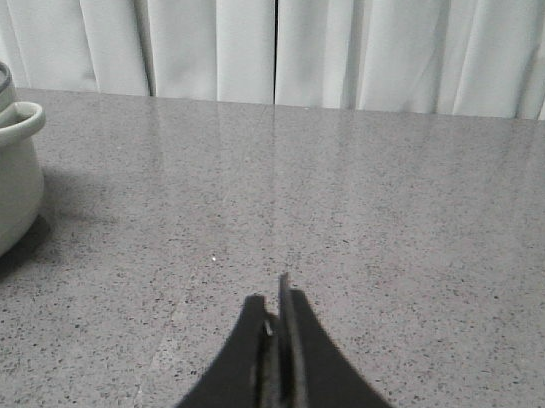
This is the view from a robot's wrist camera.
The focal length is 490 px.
| direct distance the surface at <301, 120>–the surface at <434, 315> | 40.3 cm. |
| sensor-to-surface at <337, 277> distance | 39.8 cm. |
| Distance (the surface at <298, 187>, the surface at <100, 316>) | 25.1 cm. |
| distant one of the surface at <481, 268>, the surface at <298, 187> | The surface at <298, 187>. |
| est. distance the surface at <338, 304> to the surface at <481, 268> | 13.2 cm. |
| sensor-to-surface at <338, 304> distance | 37.0 cm. |
| depth to the surface at <434, 315> | 36.3 cm. |
